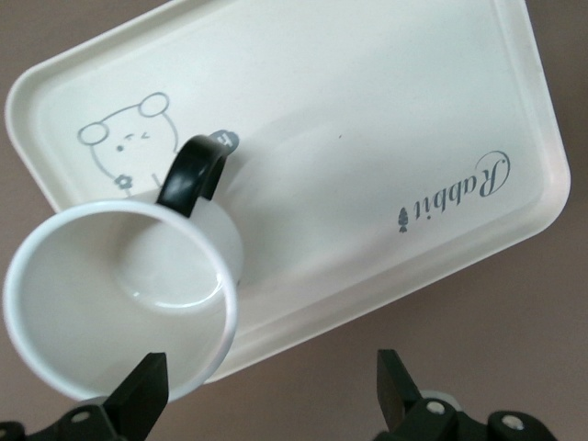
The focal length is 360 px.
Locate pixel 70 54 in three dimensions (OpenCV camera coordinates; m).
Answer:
(-0.130, -0.098, 0.203)

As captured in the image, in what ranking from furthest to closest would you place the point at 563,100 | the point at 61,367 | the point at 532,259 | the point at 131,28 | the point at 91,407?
1. the point at 532,259
2. the point at 563,100
3. the point at 131,28
4. the point at 61,367
5. the point at 91,407

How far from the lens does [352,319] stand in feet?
0.803

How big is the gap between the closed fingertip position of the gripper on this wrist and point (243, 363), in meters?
0.094

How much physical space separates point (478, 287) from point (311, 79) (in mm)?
185

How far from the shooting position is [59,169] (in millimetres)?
217

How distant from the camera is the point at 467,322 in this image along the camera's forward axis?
0.852 feet

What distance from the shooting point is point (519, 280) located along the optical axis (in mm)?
256

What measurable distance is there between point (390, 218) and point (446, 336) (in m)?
0.101

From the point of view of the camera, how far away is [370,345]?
25.7cm

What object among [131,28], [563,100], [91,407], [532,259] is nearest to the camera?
[91,407]

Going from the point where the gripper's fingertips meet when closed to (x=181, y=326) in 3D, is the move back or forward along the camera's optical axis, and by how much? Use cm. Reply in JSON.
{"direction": "forward", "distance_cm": 4.6}

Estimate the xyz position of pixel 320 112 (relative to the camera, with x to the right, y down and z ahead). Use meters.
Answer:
(0.015, -0.070, 0.222)

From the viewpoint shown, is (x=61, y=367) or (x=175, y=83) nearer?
(x=61, y=367)

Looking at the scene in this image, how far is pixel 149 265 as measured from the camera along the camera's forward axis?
0.211 meters

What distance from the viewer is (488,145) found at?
23.4cm

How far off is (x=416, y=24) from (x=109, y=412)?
0.247 meters

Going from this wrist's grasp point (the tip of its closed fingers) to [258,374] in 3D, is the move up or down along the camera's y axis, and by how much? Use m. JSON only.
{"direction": "down", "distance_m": 0.046}

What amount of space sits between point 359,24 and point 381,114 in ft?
0.179

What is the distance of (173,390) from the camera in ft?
0.523

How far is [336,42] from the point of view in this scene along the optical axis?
0.214 meters

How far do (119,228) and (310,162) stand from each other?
118 millimetres

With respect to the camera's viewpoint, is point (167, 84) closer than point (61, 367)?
No

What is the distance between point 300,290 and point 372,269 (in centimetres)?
5.1

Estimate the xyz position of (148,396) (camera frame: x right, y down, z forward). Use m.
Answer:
(-0.055, 0.064, 0.131)

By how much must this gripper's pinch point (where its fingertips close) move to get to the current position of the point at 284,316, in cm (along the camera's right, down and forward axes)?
(0.2, 0.1, 8.2)

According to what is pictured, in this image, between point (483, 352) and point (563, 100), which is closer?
point (563, 100)
